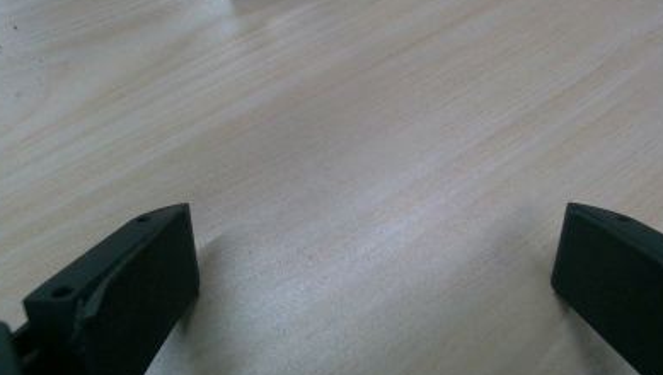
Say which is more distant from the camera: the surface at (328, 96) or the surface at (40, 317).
Of the surface at (328, 96) and the surface at (40, 317), the one sitting further away is the surface at (328, 96).
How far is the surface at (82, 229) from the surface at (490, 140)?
The distance separating the surface at (82, 229) and the surface at (490, 140) is roughly 131mm.
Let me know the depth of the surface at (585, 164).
Seen from the camera, the surface at (585, 164) lies at a depth of 118mm.
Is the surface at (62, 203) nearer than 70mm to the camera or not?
no
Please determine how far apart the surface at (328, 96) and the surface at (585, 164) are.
The direct distance between the surface at (328, 96) and the surface at (585, 164) works out to 88mm.
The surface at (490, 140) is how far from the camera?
From the viewpoint of this photo, the surface at (490, 140) is 123mm away.
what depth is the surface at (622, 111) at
In this image, the depth of the surface at (622, 111) is roughly 127mm.
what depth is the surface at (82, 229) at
From the lens, the surface at (82, 229) is about 111mm away.
